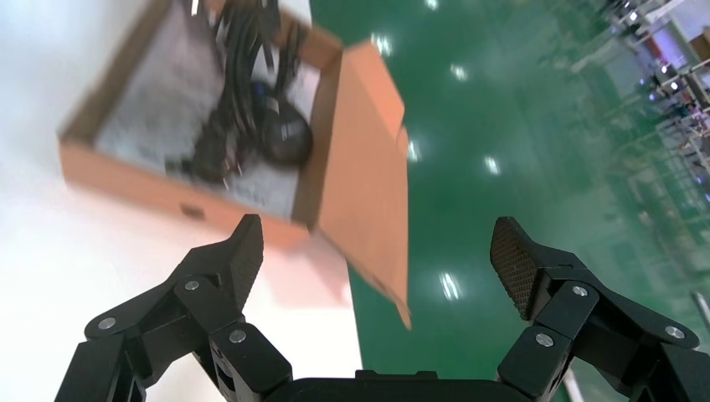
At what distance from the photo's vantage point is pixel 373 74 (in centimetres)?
48.1

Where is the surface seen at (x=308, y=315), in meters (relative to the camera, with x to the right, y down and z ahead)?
(-0.041, 0.094, 0.310)

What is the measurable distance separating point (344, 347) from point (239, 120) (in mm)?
228

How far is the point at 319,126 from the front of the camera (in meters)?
0.392

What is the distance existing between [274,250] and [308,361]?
96mm

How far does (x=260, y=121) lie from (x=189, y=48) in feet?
0.320

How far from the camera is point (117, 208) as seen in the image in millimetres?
267

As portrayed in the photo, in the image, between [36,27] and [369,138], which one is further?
[369,138]

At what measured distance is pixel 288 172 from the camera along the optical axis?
35.7 cm

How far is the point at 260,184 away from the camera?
337 millimetres

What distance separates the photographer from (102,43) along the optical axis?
30.0 cm

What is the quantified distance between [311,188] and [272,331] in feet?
0.430

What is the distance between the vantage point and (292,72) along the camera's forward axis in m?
0.408

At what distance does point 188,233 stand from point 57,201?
0.284 feet

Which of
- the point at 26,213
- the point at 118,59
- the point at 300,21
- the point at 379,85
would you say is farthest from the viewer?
the point at 379,85

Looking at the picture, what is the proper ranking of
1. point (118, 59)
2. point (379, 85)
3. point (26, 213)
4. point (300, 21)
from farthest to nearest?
1. point (379, 85)
2. point (300, 21)
3. point (118, 59)
4. point (26, 213)

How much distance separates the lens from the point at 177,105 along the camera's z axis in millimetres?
318

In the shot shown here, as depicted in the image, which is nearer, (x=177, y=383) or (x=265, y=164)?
(x=177, y=383)

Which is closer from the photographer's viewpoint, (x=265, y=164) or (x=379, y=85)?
(x=265, y=164)

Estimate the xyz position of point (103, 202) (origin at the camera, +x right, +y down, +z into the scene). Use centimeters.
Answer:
(-18.5, -0.2, 26.4)

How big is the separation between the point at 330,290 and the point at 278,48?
0.265m

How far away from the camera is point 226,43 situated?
1.195ft

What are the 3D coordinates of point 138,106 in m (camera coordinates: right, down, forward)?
(-0.181, -0.081, 0.299)
